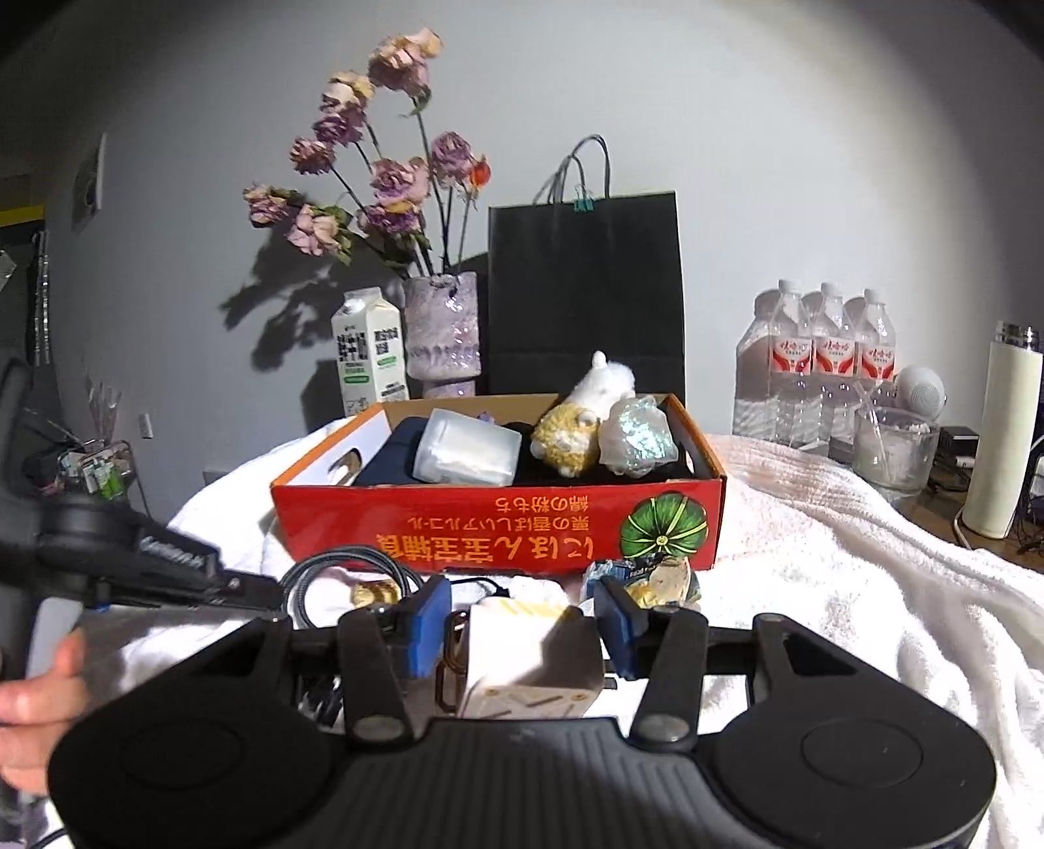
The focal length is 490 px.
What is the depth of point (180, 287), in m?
0.978
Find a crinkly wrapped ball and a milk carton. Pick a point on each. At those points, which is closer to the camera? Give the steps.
Crinkly wrapped ball: pixel (637, 441), depth: about 35.4 cm
Milk carton: pixel (367, 356), depth: about 62.4 cm
Compare the depths: 35.4 < 62.4
Closer to the camera: crinkly wrapped ball
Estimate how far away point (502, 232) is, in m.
0.572
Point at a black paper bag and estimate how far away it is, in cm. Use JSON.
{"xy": [584, 294], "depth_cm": 56.2}
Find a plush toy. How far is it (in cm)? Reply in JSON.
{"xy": [581, 424], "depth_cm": 38.0}
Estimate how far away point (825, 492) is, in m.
0.350
